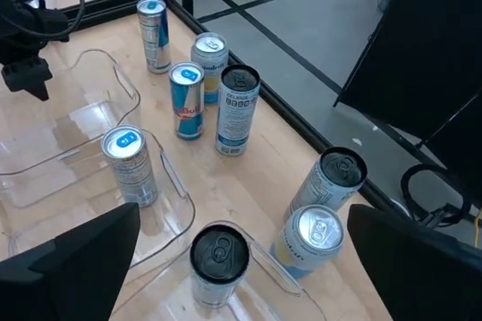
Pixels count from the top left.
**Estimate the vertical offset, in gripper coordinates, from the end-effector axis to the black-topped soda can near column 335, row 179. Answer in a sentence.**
Go 2.9 inches down.

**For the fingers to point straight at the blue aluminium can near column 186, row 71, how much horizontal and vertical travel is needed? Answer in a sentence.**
Jog 2.4 inches left and 1.2 inches up.

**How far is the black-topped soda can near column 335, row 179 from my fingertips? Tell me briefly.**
9.5 inches.

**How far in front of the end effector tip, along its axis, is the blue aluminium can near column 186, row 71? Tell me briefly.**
Something like 14.1 inches.

